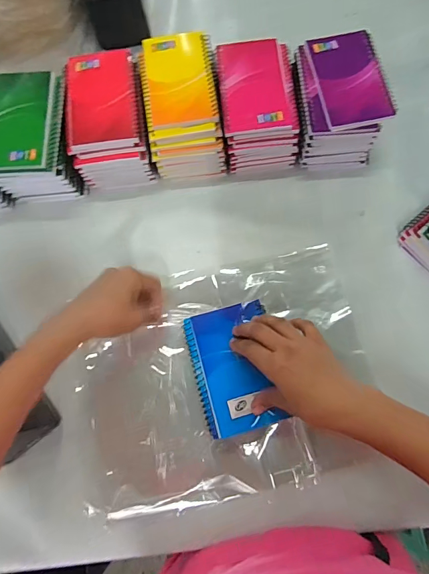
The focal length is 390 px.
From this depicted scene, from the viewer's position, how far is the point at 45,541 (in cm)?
44.7

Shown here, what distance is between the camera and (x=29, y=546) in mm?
442

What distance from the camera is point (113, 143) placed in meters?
0.467

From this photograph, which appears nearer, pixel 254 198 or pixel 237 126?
pixel 237 126

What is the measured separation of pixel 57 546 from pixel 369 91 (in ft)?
2.081

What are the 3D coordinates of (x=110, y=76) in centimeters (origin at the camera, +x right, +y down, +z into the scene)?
(-13.1, -26.6, 48.4)

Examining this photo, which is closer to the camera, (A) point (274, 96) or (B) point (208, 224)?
(A) point (274, 96)

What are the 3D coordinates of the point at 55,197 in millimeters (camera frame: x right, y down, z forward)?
(-216, -124, 534)

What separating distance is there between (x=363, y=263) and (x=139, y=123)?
0.341 m

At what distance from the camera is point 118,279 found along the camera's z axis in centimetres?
38.8

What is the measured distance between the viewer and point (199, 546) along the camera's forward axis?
45.5cm

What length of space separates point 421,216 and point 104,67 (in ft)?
1.459

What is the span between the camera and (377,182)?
50.9 cm

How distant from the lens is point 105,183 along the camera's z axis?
0.532 metres

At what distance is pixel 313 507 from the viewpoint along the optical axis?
0.456m

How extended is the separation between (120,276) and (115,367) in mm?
146

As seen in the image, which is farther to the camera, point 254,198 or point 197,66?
point 254,198

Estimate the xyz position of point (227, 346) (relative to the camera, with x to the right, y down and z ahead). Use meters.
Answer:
(0.015, 0.064, 0.432)

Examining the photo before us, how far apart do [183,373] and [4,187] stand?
0.329 meters

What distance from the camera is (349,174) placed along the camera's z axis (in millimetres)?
520

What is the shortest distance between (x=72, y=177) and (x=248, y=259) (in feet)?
0.825
